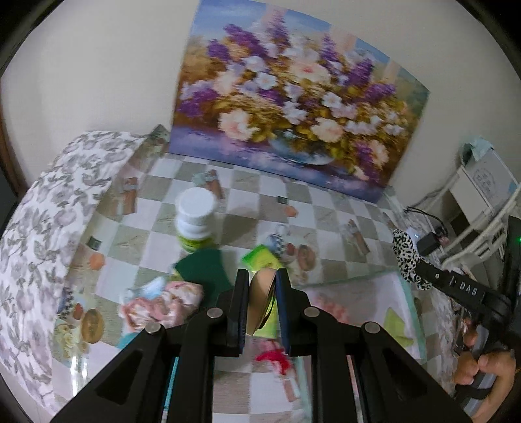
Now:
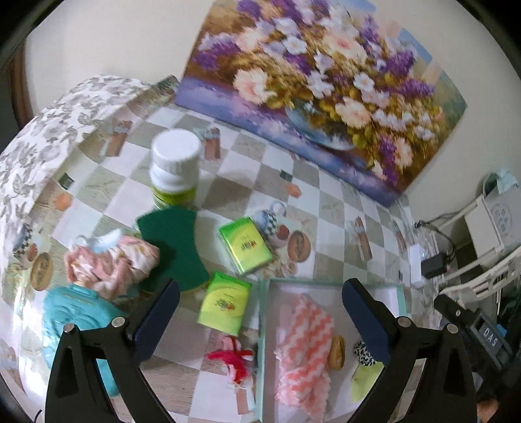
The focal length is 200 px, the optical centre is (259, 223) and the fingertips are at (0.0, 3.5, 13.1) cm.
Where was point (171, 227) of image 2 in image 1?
[204, 266]
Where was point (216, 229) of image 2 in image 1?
[238, 259]
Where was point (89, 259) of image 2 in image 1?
[147, 306]
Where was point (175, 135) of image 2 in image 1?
[194, 194]
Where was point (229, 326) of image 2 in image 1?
[267, 331]
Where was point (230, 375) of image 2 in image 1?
[276, 370]
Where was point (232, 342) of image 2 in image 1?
[272, 343]
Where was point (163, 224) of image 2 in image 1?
[198, 265]
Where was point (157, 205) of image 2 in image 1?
[185, 250]
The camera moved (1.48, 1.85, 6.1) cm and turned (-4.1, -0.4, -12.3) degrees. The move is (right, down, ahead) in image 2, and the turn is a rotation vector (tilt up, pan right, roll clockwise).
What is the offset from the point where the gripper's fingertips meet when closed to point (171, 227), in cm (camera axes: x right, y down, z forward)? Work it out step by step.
Same point in image 1: (204, 266)
Lens distortion: too large to triangulate
Estimated depth ≈ 20.7 cm
Right of the camera ≈ -9.8 cm
Down from the camera ≈ 0.5 cm
From the fingertips = (right, down, depth) − fingertips = (-9.8, 0.5, 20.7) − (0.0, 3.5, 13.1) = (-9.8, -3.0, 7.6) cm
Between the fingers? no
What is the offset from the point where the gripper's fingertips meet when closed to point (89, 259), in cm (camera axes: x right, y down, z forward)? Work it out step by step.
Same point in image 1: (147, 306)
Lens distortion: too large to triangulate
Estimated depth ≈ 13.4 cm
Right of the camera ≈ -15.8 cm
Down from the camera ≈ 3.3 cm
From the fingertips = (right, down, depth) − fingertips = (-15.8, 3.3, 13.4) − (0.0, 3.5, 13.1) = (-15.8, -0.2, 0.3) cm
Between the fingers? no
